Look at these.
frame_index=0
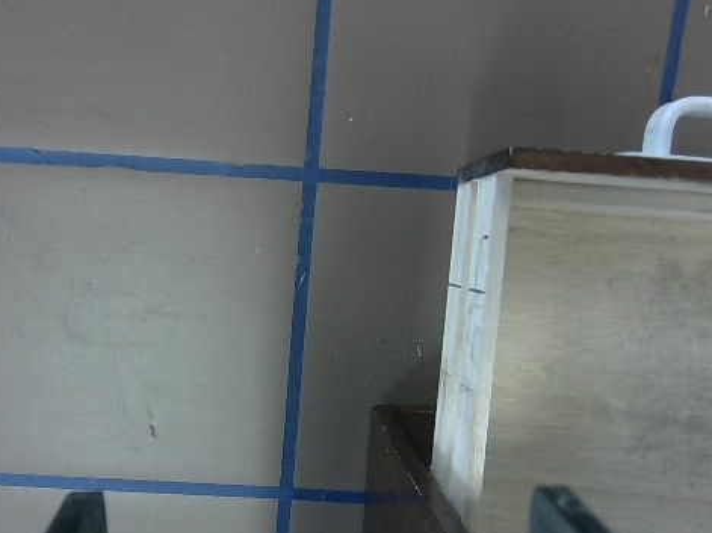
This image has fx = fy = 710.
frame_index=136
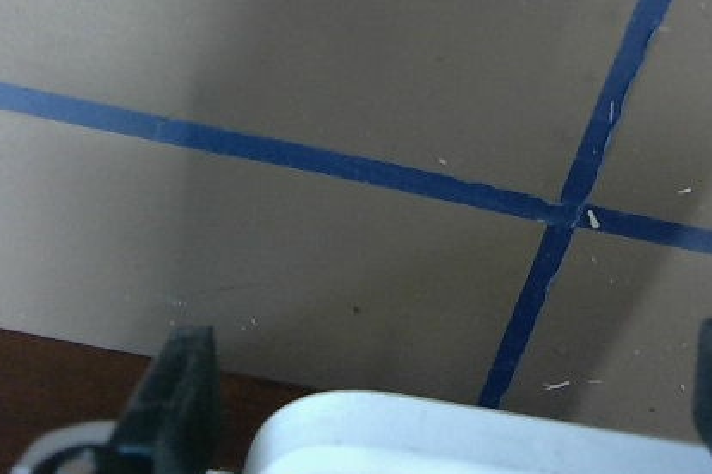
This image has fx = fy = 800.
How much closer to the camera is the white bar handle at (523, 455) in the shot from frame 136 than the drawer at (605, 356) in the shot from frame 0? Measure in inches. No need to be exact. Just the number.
10
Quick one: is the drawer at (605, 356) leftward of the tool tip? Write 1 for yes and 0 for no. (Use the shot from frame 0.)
0
